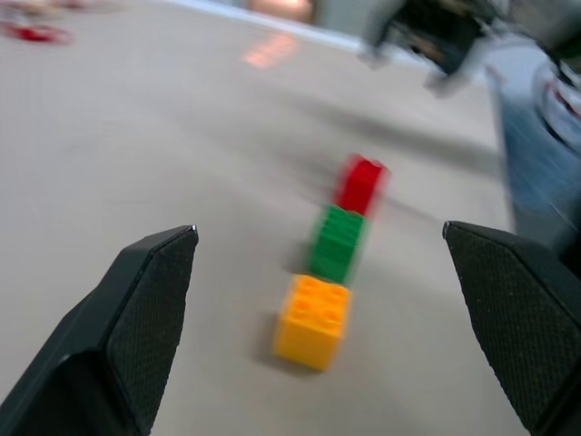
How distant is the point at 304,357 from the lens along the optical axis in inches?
7.53

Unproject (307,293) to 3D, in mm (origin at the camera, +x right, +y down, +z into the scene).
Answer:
(9, 40, 192)

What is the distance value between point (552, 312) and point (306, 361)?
0.149 metres

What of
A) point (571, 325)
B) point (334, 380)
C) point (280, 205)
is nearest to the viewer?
point (571, 325)

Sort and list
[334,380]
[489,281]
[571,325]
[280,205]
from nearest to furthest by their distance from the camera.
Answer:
[571,325] → [489,281] → [334,380] → [280,205]

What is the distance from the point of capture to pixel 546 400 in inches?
2.47

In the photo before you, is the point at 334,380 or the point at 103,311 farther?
the point at 334,380

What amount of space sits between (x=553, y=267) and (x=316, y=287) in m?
0.135

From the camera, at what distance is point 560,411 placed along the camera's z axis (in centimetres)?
6.1

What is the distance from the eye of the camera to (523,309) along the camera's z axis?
6.9 cm

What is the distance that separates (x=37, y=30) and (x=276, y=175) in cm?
44.9

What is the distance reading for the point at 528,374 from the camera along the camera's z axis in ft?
0.220

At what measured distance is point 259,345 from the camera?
199 mm

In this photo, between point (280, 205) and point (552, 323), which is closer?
point (552, 323)

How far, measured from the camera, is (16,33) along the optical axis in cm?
50.8

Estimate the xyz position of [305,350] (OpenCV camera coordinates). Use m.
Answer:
(0.008, 0.069, 0.188)

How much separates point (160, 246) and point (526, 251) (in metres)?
0.079

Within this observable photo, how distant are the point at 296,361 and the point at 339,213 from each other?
97mm

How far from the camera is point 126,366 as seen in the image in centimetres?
6.1

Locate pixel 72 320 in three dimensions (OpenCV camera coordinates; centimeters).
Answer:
(-3.7, 1.7, 6.0)

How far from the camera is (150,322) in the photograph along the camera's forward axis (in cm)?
7.0

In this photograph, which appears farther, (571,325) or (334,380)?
(334,380)
